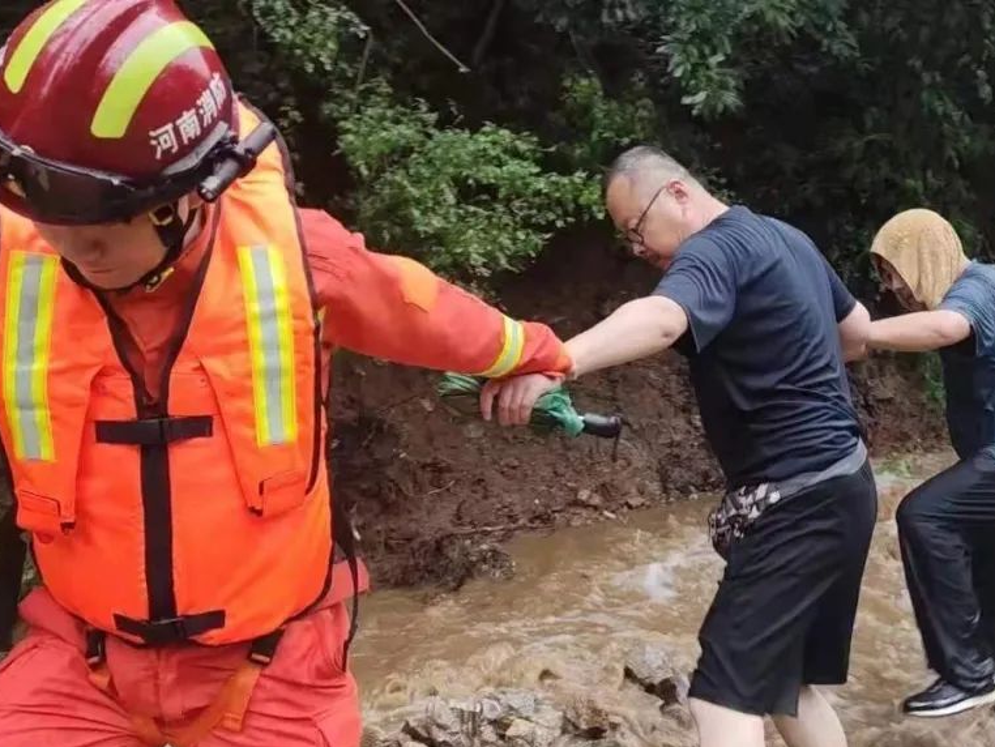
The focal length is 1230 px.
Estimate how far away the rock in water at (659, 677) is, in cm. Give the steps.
Opposite edges: (625, 655), (686, 691)
True span ~ 27.7 cm
Apparent span = sqrt((686 - 625)**2 + (691 - 655)**2) = 71 px
Depth = focal length * true span / apparent span = 1230 * 27.7 / 71 = 479.9 cm
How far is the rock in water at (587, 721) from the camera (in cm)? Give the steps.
Opposite edges: (563, 718), (610, 718)
True span ~ 16.7 cm
Apparent span = 610 - 563 = 47 px
Depth = focal length * true span / apparent span = 1230 * 16.7 / 47 = 437.0 cm
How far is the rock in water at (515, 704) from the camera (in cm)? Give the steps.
Opposite edges: (495, 693), (540, 703)
True span ~ 16.8 cm
Apparent span = sqrt((540 - 495)**2 + (703 - 693)**2) = 46 px
Depth = focal length * true span / apparent span = 1230 * 16.8 / 46 = 449.2 cm
